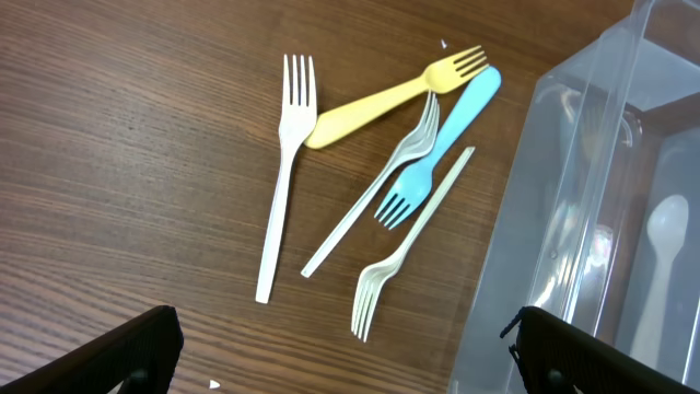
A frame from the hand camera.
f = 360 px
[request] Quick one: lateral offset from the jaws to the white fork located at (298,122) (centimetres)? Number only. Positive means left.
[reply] +3.6
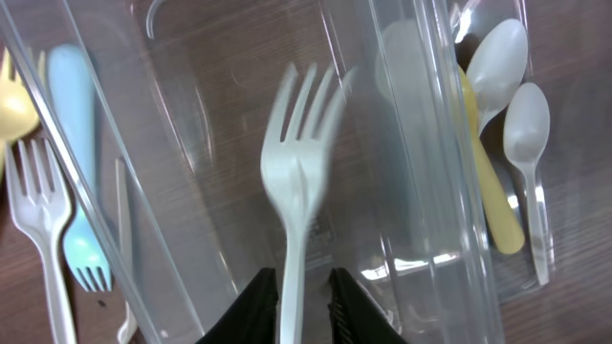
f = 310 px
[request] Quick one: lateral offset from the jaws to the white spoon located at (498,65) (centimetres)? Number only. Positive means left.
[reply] -12.7
